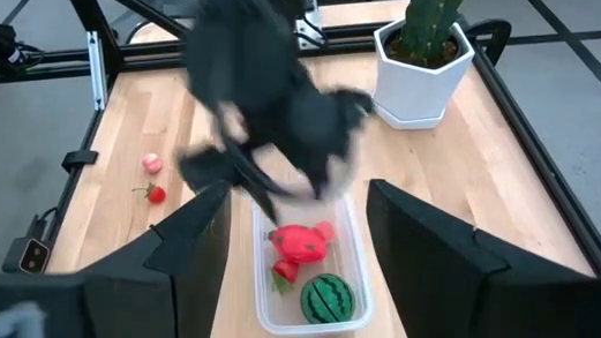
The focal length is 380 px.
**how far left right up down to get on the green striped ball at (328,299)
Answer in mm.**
Right by 61 mm; down by 258 mm.

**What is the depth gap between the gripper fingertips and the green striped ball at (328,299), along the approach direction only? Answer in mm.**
Around 223 mm.

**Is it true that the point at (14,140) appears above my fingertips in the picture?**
Yes.

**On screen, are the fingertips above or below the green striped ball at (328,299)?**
Above.

